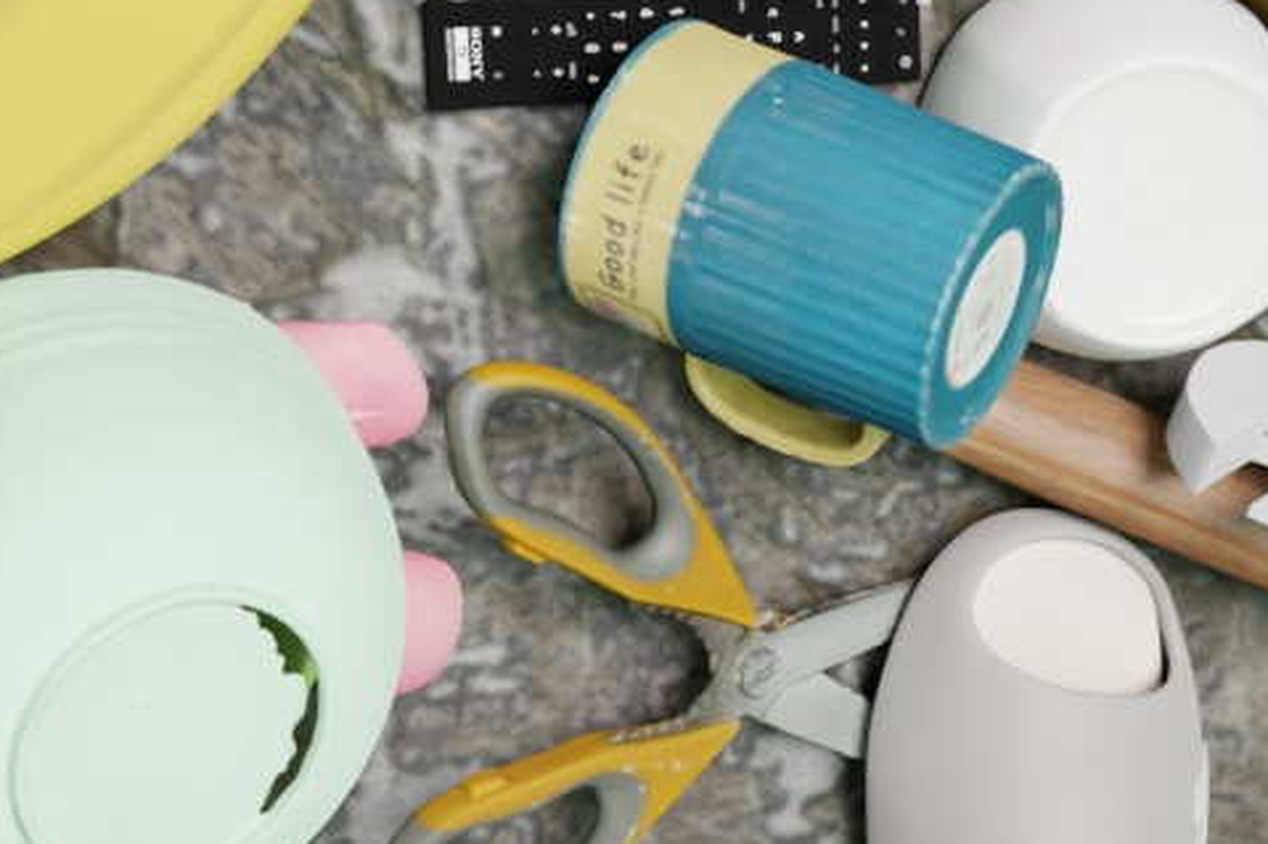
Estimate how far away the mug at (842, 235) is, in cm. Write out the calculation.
Opposite edges: (580, 136), (1034, 328)
Actual size ≈ 12.9 cm
Size in the image = √((1034 − 580)² + (328 − 136)²) = 493 px
Focal length ≈ 2430 px
Distance = focal length × actual size / size in the image = 2430 × 12.9 / 493 = 63.6 cm
